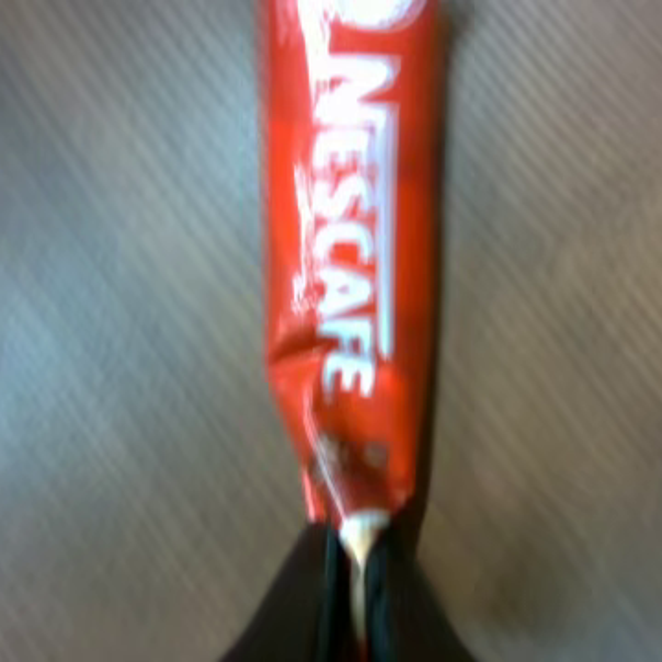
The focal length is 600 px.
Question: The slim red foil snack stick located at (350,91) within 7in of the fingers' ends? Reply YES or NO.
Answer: YES

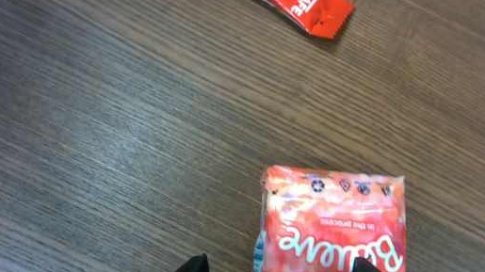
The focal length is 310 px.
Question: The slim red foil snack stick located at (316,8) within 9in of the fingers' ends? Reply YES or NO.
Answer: YES

